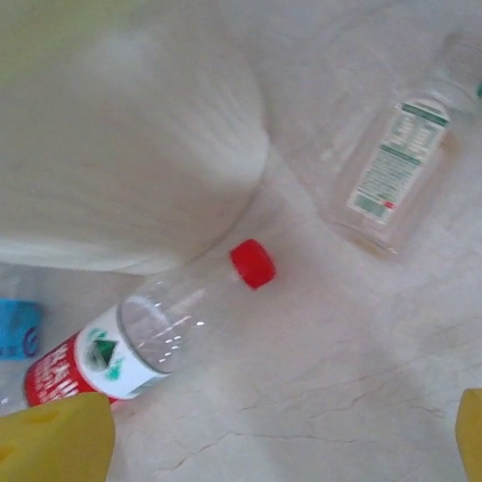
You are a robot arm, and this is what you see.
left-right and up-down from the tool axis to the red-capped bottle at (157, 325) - Left: 8.2 cm / down: 11.0 cm.
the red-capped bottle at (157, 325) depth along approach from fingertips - 17.9 cm.
